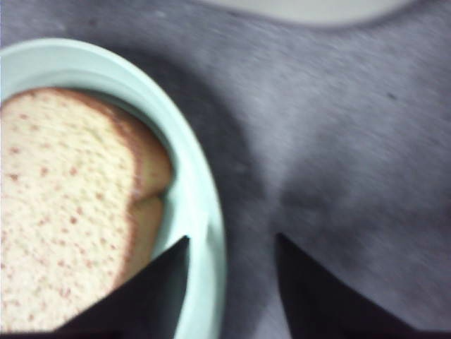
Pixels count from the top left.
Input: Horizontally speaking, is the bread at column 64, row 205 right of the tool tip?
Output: no
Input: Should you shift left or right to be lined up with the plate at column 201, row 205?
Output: That's left.
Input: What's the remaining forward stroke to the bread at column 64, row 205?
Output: 23 millimeters from the fingertips.
